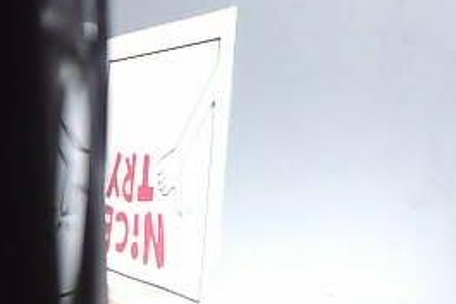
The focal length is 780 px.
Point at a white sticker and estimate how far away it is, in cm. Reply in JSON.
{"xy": [171, 160], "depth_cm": 24.4}
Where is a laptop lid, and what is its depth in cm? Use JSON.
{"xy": [403, 177], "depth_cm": 15.9}
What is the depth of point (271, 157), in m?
0.199
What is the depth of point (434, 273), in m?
0.151
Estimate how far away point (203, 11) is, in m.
0.234
